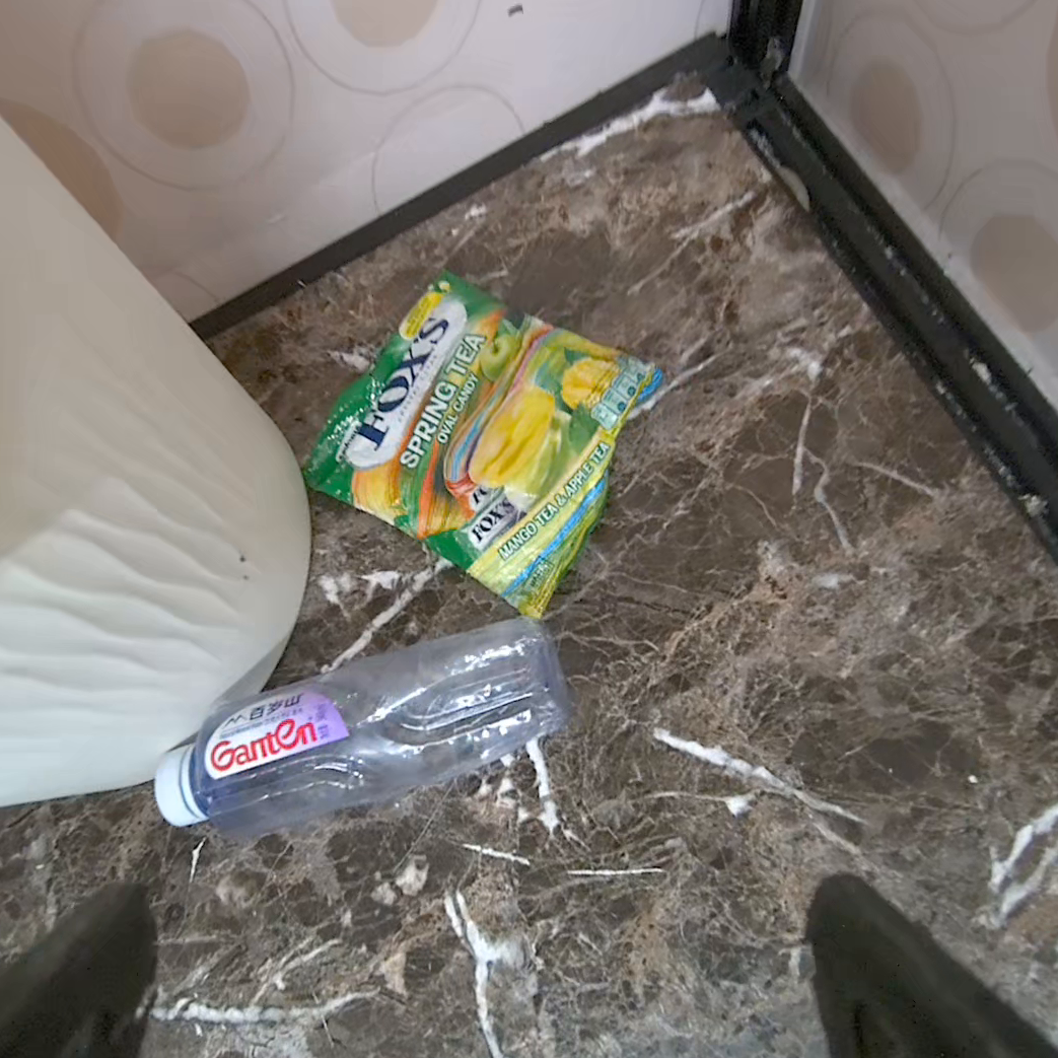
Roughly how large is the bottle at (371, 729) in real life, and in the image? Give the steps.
Actual size ≈ 18.4 cm
Edge pixels: (157, 801), (560, 667)
Apparent size = √((560 - 157)² + (801 - 667)²) = 425 px
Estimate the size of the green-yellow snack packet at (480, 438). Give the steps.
Actual size ≈ 11.6 cm
Edge pixels: (420, 540), (549, 325)
Apparent size = √((549 - 420)² + (540 - 325)²) = 251 px
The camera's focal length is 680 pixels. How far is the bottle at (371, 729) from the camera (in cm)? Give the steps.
Depth = focal length × actual size / apparent size = 680 × 18.4 / 425 = 29.4 cm
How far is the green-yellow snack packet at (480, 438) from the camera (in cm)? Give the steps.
Depth = focal length × actual size / apparent size = 680 × 11.6 / 251 = 31.4 cm
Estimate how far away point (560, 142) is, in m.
0.415
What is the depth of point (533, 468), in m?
0.308
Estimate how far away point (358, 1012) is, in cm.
29.3
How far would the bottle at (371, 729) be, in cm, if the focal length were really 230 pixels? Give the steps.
Depth = focal length × actual size / apparent size = 230 × 18.4 / 425 = 10.0 cm
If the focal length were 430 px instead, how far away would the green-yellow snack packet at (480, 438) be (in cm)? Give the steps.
Depth = focal length × actual size / apparent size = 430 × 11.6 / 251 = 19.9 cm
